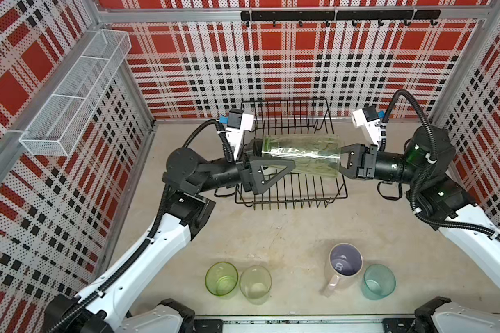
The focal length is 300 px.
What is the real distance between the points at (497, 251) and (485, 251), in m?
0.015
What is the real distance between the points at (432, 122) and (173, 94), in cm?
106.0
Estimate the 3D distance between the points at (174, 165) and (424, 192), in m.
0.438
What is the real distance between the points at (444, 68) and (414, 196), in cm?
76.9
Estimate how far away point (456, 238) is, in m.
0.495
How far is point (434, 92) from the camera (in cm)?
118.5
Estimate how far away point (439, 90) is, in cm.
116.7
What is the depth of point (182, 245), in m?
0.533
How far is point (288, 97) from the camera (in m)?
1.225
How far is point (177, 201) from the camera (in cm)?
56.0
